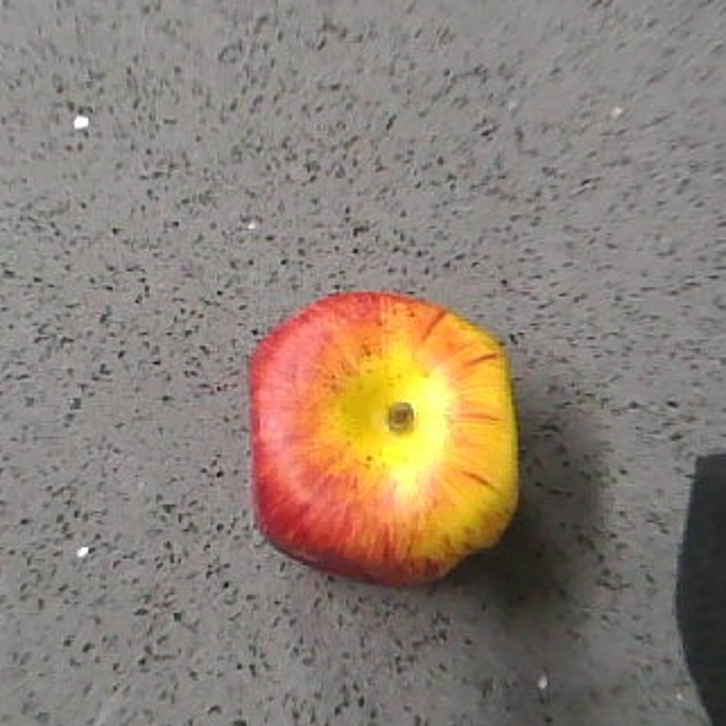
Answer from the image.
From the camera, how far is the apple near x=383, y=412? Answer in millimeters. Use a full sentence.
Relative to the camera, the apple near x=383, y=412 sits at a depth of 250 mm.
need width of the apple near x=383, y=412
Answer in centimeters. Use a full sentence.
From the image, the width of the apple near x=383, y=412 is estimated at 6 cm.
